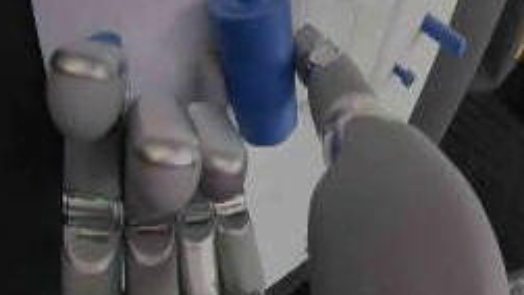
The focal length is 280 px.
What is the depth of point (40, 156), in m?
0.104
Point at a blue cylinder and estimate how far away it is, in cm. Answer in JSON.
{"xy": [252, 17], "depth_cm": 9.7}
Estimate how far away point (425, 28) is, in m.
0.221
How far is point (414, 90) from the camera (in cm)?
31.9
